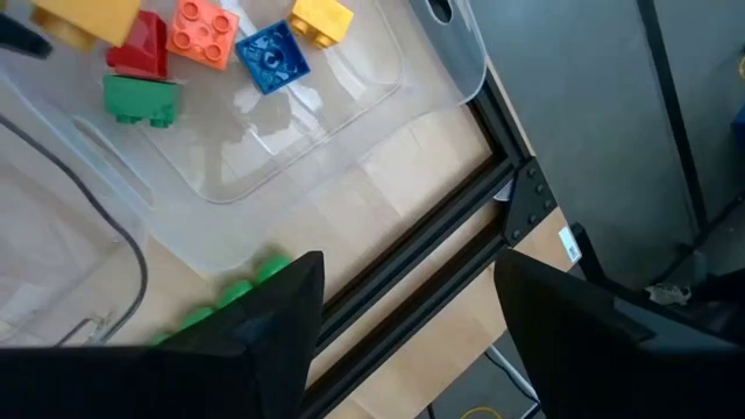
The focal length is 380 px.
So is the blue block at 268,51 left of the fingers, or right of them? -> Left for the blue block at 268,51.
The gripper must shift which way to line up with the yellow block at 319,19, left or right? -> It's left for the yellow block at 319,19.
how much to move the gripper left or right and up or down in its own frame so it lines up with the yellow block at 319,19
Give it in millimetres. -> Move 42 mm left and 83 mm up.
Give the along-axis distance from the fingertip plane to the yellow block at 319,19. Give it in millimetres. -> About 143 mm along the axis.
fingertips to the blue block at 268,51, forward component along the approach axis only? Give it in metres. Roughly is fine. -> About 0.15 m, forward only.
